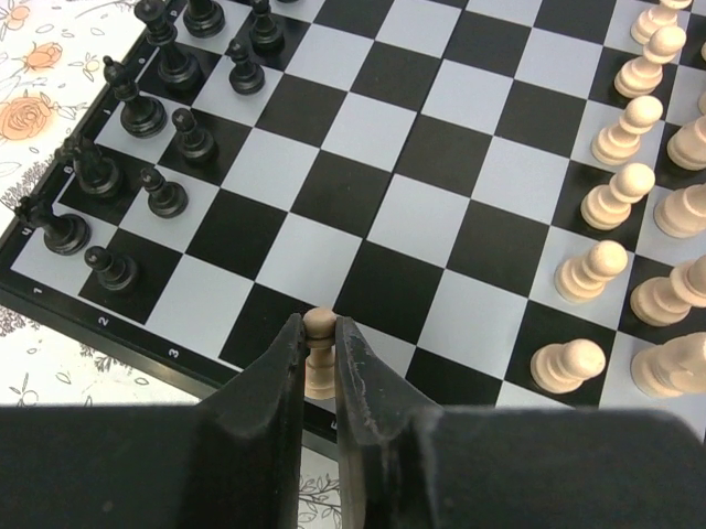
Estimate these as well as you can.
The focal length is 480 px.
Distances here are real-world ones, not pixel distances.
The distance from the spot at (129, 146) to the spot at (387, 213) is 4.6 inches.
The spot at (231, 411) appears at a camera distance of 3.0 inches.
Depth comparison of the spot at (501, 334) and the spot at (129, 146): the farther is the spot at (129, 146).
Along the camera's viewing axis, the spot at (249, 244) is 7.3 inches out.
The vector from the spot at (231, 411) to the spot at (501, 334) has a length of 4.8 inches.
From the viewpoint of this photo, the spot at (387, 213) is 7.5 inches away.
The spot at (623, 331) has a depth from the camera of 6.8 inches.
